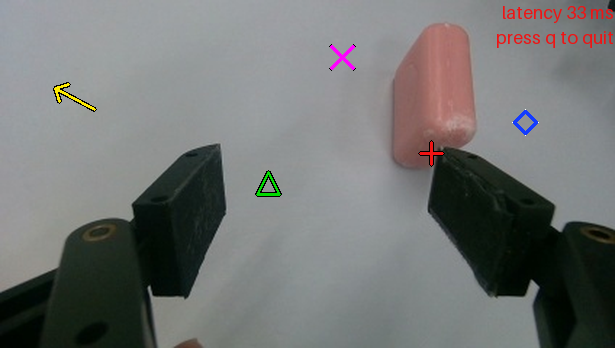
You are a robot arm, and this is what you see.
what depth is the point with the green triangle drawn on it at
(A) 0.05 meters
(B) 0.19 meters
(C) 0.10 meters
B
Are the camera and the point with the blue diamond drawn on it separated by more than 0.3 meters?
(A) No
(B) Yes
A
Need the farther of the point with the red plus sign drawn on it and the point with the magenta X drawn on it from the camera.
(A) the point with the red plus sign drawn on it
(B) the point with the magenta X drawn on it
B
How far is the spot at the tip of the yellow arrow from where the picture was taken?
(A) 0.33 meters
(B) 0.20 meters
B
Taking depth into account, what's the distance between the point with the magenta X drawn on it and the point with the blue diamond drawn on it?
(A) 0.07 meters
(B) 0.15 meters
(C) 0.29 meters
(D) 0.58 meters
B
